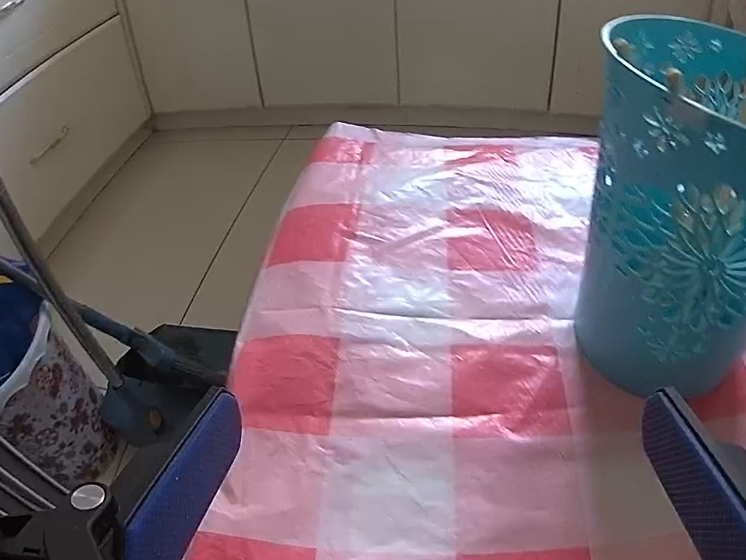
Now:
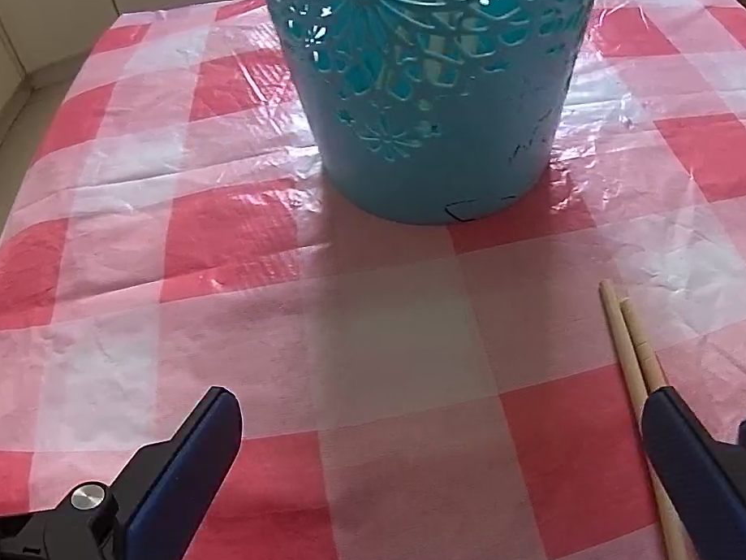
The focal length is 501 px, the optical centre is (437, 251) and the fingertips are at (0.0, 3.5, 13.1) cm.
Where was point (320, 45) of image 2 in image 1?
[658, 285]
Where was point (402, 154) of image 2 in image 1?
[672, 358]
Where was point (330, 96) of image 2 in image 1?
[637, 311]
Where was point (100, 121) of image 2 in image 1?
[350, 244]
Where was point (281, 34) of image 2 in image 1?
[620, 262]
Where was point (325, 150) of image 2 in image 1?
[590, 333]
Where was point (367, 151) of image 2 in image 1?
[646, 351]
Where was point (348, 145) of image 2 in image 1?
[627, 341]
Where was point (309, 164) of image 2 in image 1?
[565, 336]
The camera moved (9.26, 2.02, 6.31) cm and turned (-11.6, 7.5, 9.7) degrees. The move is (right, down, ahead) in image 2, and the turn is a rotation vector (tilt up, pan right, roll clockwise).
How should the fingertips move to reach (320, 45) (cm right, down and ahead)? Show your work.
Match in image 1: (658, 285)
Lens distortion: too large to triangulate
Depth by eye ≈ 13.0 cm
Right of the camera ≈ -3.3 cm
Down from the camera ≈ -5.8 cm
From the fingertips = (right, down, depth) - fingertips = (-3.3, -5.8, 13.0) - (0.0, 3.5, 13.1) = (-3.3, -9.3, -0.1) cm
Between the fingers? no
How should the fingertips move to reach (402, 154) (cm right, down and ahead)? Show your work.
Match in image 1: (672, 358)
Lens distortion: too large to triangulate
Depth by eye ≈ 15.9 cm
Right of the camera = (x - centre x) · depth / focal length = (402 - 437) · 15.9 / 501 = -1.1 cm
Down from the camera = (y - centre y) · depth / focal length = (154 - 251) · 15.9 / 501 = -3.1 cm
From the fingertips = (right, down, depth) - fingertips = (-1.1, -3.1, 15.9) - (0.0, 3.5, 13.1) = (-1.1, -6.6, 2.8) cm
Between the fingers? no
